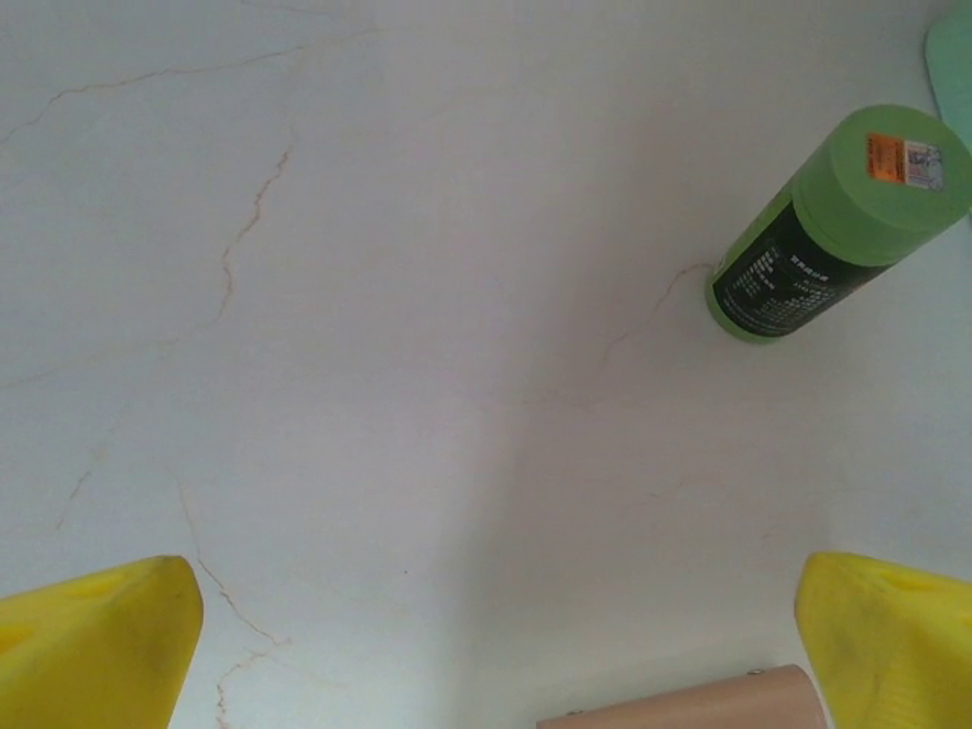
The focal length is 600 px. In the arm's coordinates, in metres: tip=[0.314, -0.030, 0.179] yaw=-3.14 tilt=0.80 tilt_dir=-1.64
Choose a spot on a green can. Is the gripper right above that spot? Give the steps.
Green can: pixel (828, 228)
Spot straight below the gripper: (467, 582)
Offset right in the picture: about 0.118 m
Offset up in the picture: about 0.111 m
Picture right, in the arm's axes = (cos(yaw), sin(yaw)) = (cos(-3.14), sin(-3.14)) = (-1.000, -0.002)
Picture up, in the arm's axes = (-sin(yaw), cos(yaw)) = (0.002, -1.000)
Move = offset right * picture right + offset up * picture up = 0.118 * (-1.000, -0.002) + 0.111 * (0.002, -1.000) = (-0.118, -0.111) m
New position = tip + move = (0.314, -0.030) + (-0.118, -0.111) = (0.196, -0.141) m
Distance to move = sqrt((-0.118)^2 + (-0.111)^2) = 0.162 m
Lined up (within 0.02 m)? 0.162 >= 0.02, so no
